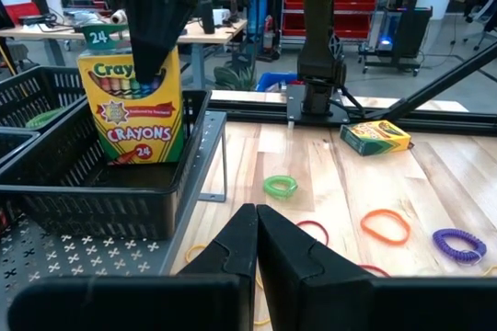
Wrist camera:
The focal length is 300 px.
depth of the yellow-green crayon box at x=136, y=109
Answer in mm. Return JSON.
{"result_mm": 239}

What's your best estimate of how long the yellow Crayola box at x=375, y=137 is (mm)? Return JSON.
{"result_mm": 110}

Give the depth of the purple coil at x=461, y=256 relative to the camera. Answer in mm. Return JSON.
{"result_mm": 343}

